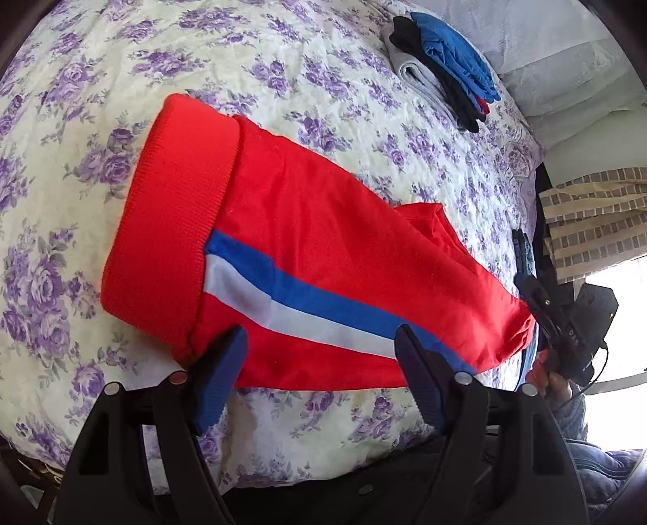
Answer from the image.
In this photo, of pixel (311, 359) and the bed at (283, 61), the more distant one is the bed at (283, 61).
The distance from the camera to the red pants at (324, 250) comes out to 16.3cm.
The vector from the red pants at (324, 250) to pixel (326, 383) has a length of 8.6cm.
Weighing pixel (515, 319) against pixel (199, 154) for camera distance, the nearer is pixel (199, 154).
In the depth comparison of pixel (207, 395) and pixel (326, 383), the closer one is pixel (207, 395).
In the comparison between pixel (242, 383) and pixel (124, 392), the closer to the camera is pixel (124, 392).
